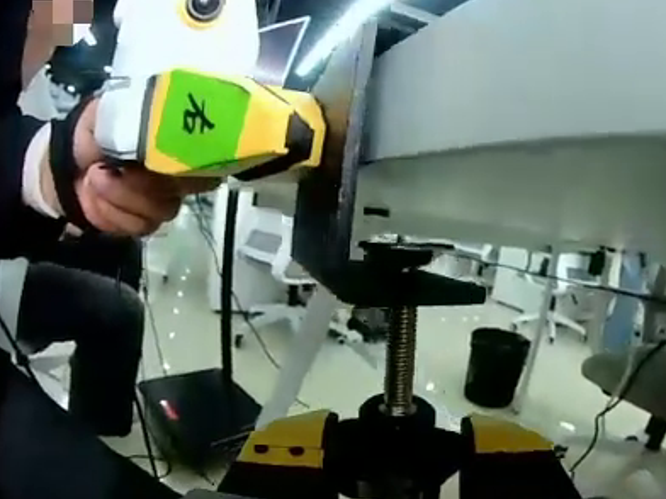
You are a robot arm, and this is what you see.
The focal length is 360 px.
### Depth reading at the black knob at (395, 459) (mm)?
Approx. 85 mm

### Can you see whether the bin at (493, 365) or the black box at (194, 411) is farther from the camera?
The bin

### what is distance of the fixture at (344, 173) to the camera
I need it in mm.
Approx. 66 mm

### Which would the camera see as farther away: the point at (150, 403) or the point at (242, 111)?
The point at (150, 403)

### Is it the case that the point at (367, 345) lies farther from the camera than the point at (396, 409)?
Yes

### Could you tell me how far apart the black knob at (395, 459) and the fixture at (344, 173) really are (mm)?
Approx. 75 mm

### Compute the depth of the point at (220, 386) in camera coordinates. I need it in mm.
Approx. 1124 mm

